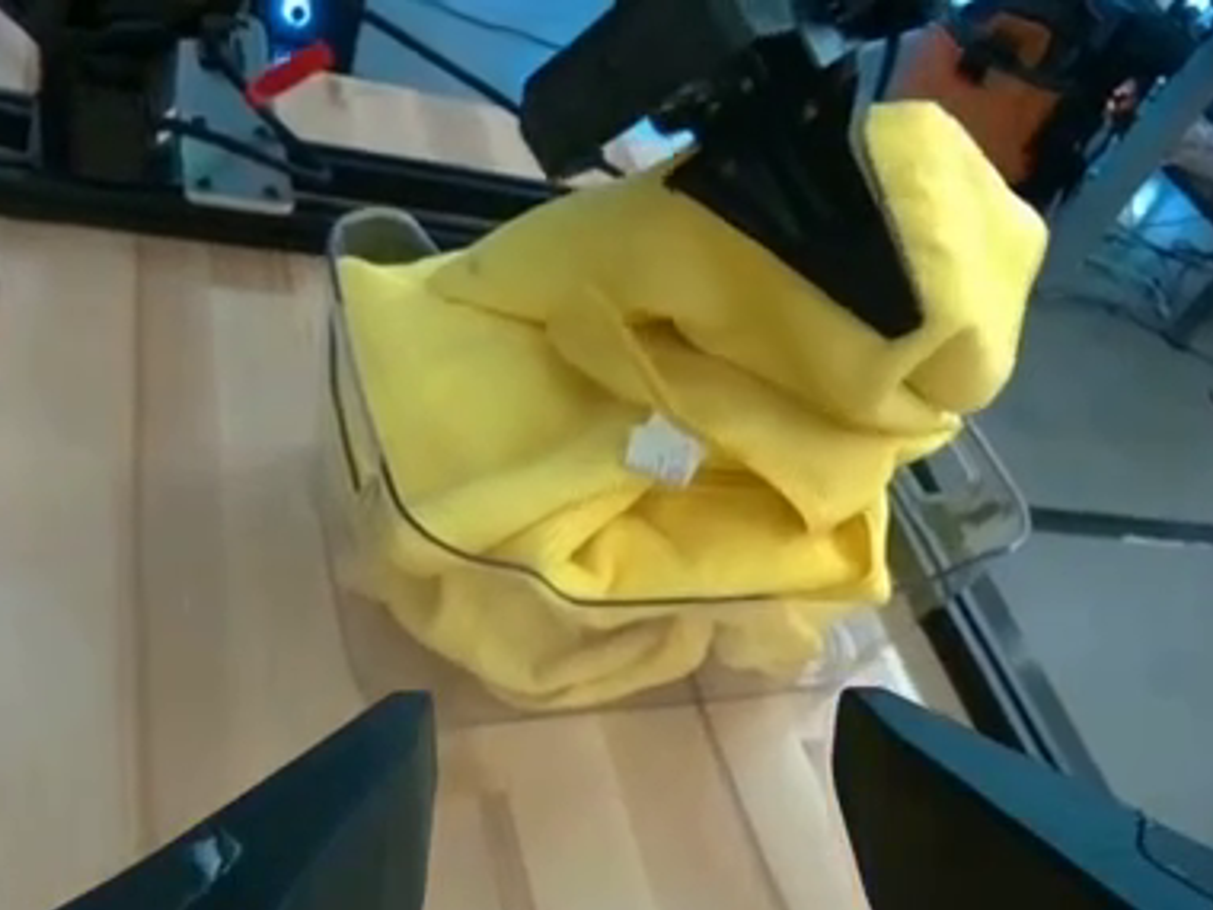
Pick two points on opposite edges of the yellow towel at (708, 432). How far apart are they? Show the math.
Actual size ≈ 19.1 cm
Opposite edges: (637, 178), (776, 673)
Size in pixels = √((776 − 637)² + (673 − 178)²) = 514 px
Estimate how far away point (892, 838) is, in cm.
9.4
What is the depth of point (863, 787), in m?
0.101
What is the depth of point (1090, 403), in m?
2.546
